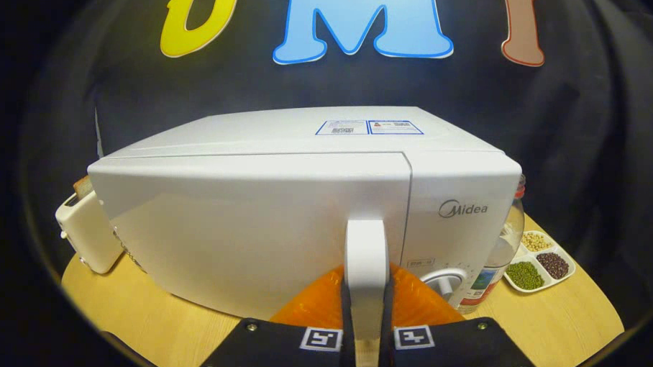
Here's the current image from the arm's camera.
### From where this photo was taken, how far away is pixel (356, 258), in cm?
About 10.4 centimetres

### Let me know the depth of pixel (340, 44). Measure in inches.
About 14.6 inches

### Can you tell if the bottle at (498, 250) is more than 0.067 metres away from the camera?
Yes

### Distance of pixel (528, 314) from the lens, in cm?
About 17.3 centimetres

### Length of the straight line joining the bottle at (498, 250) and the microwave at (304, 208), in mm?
About 173 millimetres

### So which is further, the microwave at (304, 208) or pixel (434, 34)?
Pixel (434, 34)

